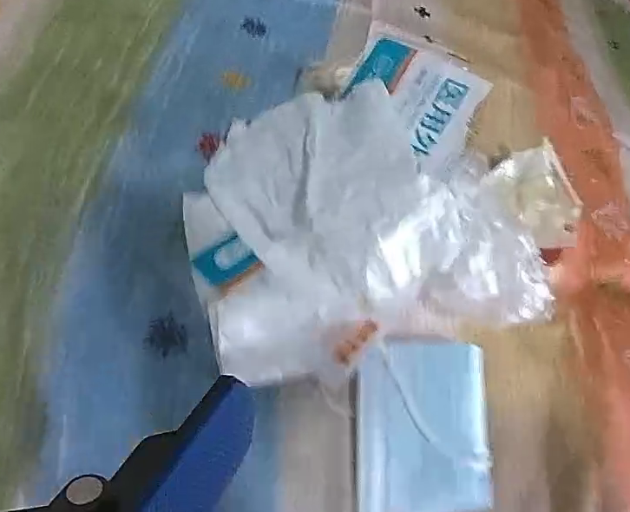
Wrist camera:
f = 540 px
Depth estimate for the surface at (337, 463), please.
About 9.7 in.
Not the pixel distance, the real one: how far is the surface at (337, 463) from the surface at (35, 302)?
Somewhere around 6.6 in.
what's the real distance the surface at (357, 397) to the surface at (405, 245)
Around 3.1 in, point to point.
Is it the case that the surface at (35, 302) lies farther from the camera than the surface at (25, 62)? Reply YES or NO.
NO
